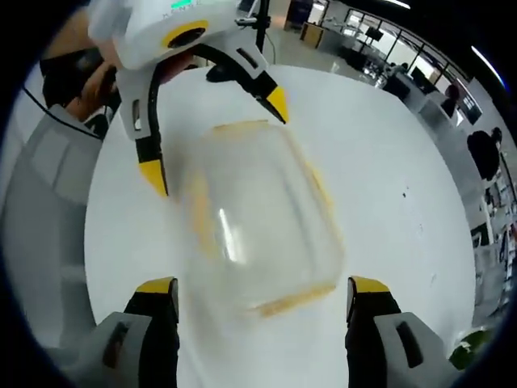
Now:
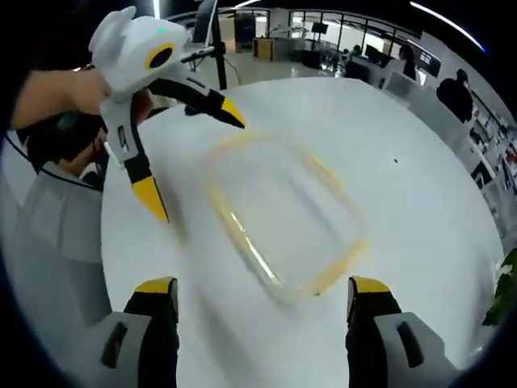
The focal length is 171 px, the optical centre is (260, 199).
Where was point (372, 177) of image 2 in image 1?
[374, 207]
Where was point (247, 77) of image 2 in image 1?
[286, 57]
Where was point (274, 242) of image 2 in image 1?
[247, 246]
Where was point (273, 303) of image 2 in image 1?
[227, 304]
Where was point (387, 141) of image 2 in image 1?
[403, 173]
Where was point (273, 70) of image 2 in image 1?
[314, 58]
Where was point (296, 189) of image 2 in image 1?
[290, 197]
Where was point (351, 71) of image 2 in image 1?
[391, 85]
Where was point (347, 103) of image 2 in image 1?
[377, 118]
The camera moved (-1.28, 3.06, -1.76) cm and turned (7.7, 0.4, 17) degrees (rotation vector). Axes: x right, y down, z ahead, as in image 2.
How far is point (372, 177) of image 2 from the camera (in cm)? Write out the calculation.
Match in image 1: (374, 207)
Lens distortion: too large to triangulate
Depth ≈ 26.5 cm
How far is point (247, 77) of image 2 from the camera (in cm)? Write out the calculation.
Match in image 1: (286, 57)
Lens distortion: too large to triangulate
Depth ≈ 269.7 cm
